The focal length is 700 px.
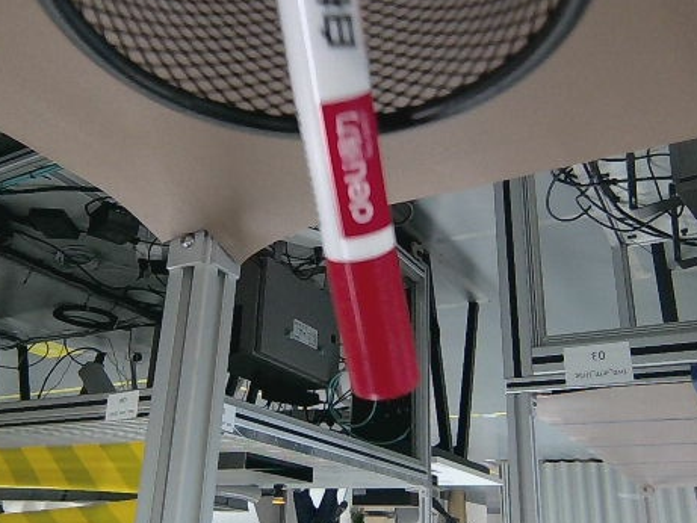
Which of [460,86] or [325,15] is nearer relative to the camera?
[325,15]

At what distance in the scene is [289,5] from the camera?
11.7 centimetres

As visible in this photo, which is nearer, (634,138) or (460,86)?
(460,86)

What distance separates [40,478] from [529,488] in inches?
39.14

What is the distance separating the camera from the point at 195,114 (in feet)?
0.496

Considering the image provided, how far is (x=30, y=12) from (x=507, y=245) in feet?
2.774

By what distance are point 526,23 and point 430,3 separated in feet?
0.077

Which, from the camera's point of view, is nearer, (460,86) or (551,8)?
(551,8)

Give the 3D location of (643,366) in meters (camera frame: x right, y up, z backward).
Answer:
(0.360, -0.129, -0.872)

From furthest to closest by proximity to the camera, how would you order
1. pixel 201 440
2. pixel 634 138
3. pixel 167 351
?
pixel 167 351 > pixel 201 440 > pixel 634 138

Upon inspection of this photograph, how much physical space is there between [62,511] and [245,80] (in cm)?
138.4

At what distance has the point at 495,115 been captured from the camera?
33.1 cm

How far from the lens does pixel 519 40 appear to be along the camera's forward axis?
0.432ft

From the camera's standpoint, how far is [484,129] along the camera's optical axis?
343 mm

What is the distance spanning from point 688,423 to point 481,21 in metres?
1.104

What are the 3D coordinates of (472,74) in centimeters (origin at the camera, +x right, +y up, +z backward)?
(2.5, 3.7, -14.2)

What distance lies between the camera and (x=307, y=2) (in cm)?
11.6

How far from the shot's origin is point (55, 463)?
1.383 metres

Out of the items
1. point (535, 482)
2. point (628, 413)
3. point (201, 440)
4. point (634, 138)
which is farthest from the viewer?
point (628, 413)

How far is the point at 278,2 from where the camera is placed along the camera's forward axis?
0.387 feet

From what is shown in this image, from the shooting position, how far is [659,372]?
2.828 feet

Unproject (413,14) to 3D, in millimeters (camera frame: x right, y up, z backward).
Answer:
(13, 51, -146)

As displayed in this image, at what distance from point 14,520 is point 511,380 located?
105.2cm
